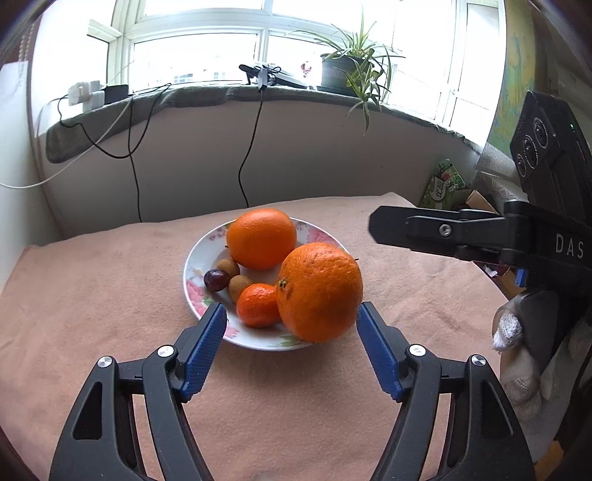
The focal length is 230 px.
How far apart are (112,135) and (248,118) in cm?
27.7

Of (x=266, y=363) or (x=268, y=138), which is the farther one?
(x=268, y=138)

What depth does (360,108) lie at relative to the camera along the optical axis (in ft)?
1.517

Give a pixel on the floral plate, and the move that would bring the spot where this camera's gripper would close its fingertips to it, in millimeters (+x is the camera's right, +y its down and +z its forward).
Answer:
(207, 248), offset (-94, -32, 114)

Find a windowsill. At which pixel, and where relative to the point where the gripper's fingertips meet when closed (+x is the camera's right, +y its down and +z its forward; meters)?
(207, 96), offset (-0.155, -0.312, 0.205)

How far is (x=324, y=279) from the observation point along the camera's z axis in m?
0.138

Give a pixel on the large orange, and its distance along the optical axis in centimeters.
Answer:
(320,292), 13.6 centimeters

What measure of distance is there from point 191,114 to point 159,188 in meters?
0.161

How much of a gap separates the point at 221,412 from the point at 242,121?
1.480 ft

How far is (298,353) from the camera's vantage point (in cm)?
18.7

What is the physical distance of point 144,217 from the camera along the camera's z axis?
418 millimetres

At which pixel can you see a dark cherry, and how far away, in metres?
(217, 279), 0.202 metres

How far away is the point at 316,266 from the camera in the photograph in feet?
0.468

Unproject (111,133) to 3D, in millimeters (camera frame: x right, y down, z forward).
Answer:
(-337, -212, 286)

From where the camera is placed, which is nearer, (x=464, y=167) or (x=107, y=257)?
(x=107, y=257)

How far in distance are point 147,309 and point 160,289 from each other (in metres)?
0.029

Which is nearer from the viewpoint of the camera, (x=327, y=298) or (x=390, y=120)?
(x=327, y=298)

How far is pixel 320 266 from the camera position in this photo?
0.142 m

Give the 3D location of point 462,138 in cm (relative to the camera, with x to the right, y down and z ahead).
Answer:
(67.5, -42.8, 63.6)

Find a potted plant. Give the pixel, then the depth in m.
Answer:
(350,67), 0.390 m

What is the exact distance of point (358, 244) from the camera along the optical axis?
0.321 meters

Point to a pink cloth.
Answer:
[93, 296]

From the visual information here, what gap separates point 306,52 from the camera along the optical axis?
90.6 cm
